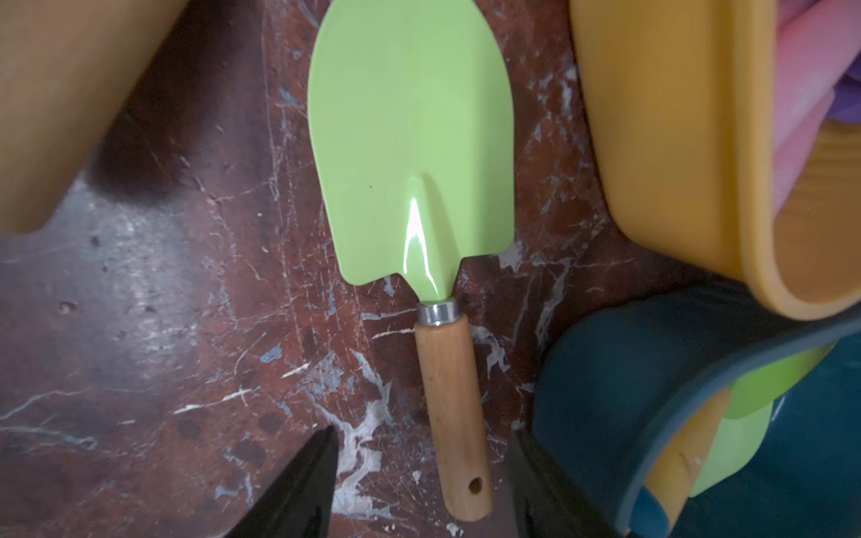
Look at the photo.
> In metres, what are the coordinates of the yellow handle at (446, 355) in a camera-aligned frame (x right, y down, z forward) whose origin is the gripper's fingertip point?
(0.009, -0.020, 0.021)
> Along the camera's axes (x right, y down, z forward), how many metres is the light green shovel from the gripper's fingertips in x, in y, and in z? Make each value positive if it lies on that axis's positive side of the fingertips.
(-0.004, -0.104, 0.011)
